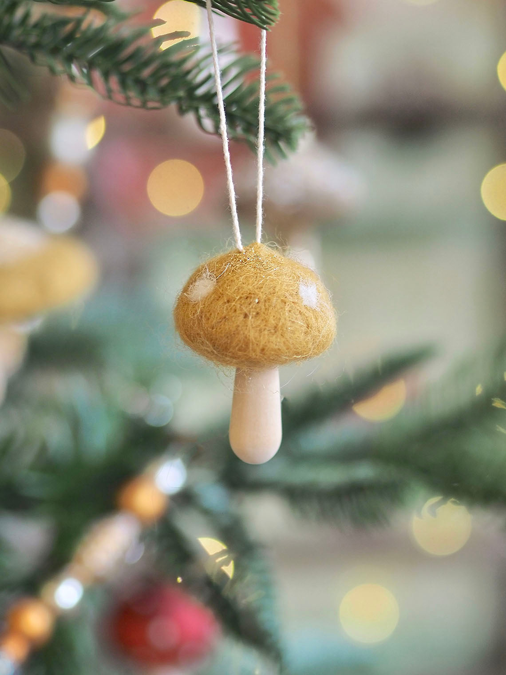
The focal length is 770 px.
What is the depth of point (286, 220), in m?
0.344
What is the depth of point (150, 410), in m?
0.293
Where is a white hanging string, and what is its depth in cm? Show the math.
Position in the image: (260, 136)
Edges: (258, 241), (264, 30)
Span in the image = sqrt((264 - 258)**2 + (241 - 30)**2) = 211 px
Actual span ~ 5.5 cm
Distance = focal length * actual span / span in the image = 770 * 5.5 / 211 = 20.1 cm
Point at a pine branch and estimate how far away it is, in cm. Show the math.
Position in the image: (244, 575)
Edges: (210, 486), (281, 665)
Span in the image = sqrt((281 - 210)**2 + (665 - 486)**2) = 193 px
Actual span ~ 6.2 cm
Distance = focal length * actual span / span in the image = 770 * 6.2 / 193 = 24.7 cm
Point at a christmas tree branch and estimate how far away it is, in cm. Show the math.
Position in the image: (350, 389)
Edges: (284, 422), (432, 347)
Span in the image = sqrt((432 - 284)**2 + (422 - 347)**2) = 166 px
Actual span ~ 5.8 cm
Distance = focal length * actual span / span in the image = 770 * 5.8 / 166 = 26.9 cm
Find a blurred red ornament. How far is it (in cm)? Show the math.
Position in the image: (163, 627)
Edges: (111, 621), (219, 632)
Span in the image = sqrt((219 - 111)**2 + (632 - 621)**2) = 109 px
Actual span ~ 4.1 cm
Distance = focal length * actual span / span in the image = 770 * 4.1 / 109 = 29.0 cm
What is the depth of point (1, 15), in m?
0.204
